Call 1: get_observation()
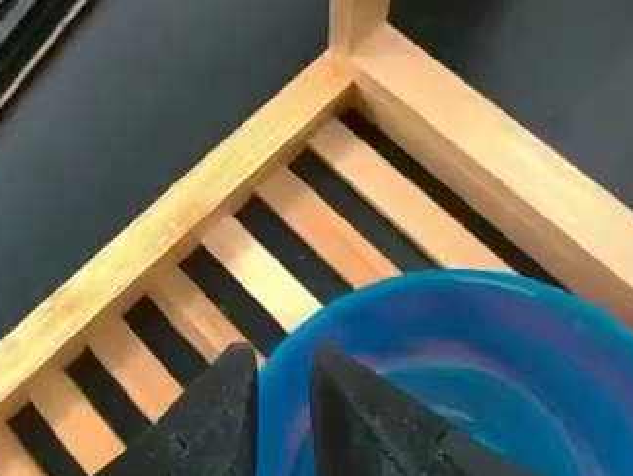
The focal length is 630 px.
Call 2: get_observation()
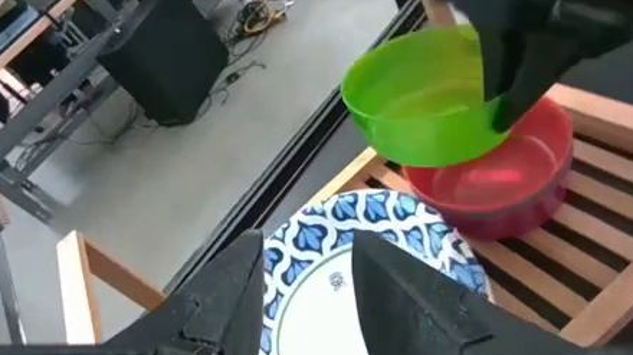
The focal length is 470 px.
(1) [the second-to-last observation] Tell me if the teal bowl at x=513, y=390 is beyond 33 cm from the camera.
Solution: no
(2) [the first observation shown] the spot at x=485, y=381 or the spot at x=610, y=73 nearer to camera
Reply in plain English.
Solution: Of the two, the spot at x=485, y=381 and the spot at x=610, y=73, the one nearest the camera is the spot at x=485, y=381.
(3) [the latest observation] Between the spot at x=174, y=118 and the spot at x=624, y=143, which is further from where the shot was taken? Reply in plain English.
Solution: In terms of distance to the camera, between the spot at x=624, y=143 and the spot at x=174, y=118 the larger belongs to the spot at x=174, y=118.
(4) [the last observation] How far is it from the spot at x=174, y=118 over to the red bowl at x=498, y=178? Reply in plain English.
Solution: The direct distance between the spot at x=174, y=118 and the red bowl at x=498, y=178 works out to 239.3 cm.
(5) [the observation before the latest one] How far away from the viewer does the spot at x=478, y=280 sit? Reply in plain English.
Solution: Looking through the camera, the spot at x=478, y=280 is about 16.3 cm away.
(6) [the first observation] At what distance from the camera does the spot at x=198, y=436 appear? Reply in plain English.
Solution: In camera coordinates, the spot at x=198, y=436 has a depth of 6.9 cm.
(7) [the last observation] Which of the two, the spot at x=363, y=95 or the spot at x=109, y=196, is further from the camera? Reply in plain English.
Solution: Ranking the spot at x=363, y=95 and the spot at x=109, y=196 by depth, the farther comes out as the spot at x=109, y=196.
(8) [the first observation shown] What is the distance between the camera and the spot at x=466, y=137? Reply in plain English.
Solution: The range from the camera to the spot at x=466, y=137 is 21.3 cm.
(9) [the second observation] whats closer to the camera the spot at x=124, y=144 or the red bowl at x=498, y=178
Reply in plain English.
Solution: Between the spot at x=124, y=144 and the red bowl at x=498, y=178, the lens is nearest to the red bowl at x=498, y=178.
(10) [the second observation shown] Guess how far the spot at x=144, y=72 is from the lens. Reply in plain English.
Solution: The range from the camera to the spot at x=144, y=72 is 231.4 cm.
